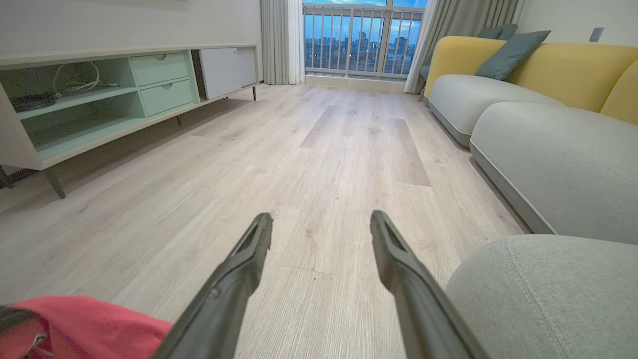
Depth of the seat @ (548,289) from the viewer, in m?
~0.29 metres

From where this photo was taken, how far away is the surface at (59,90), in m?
~1.11 metres

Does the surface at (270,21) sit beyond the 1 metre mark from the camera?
yes

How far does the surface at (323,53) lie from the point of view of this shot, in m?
~3.83 metres

